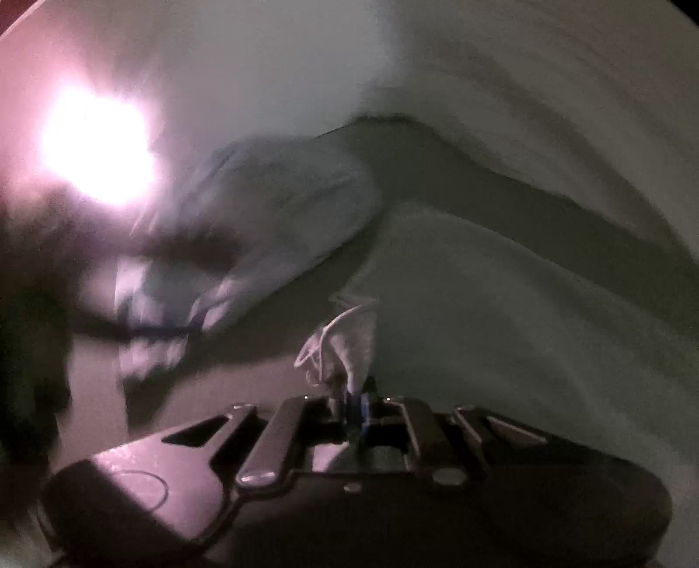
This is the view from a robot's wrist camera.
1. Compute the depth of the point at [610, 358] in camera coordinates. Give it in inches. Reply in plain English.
The point at [610, 358] lies at roughly 7.4 inches from the camera.
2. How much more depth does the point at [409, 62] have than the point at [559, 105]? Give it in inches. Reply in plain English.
The depth of the point at [409, 62] exceeds that of the point at [559, 105] by 4.3 inches.
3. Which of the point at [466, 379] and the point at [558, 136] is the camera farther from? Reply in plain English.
Comparing the point at [466, 379] with the point at [558, 136], the object at greater depth is the point at [558, 136].
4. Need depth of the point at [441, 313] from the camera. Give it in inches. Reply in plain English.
The point at [441, 313] lies at roughly 9.7 inches from the camera.
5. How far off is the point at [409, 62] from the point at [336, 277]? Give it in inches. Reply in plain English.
The actual distance between the point at [336, 277] and the point at [409, 62] is close to 12.6 inches.
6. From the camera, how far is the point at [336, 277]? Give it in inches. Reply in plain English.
The distance between the lens and the point at [336, 277] is 11.6 inches.
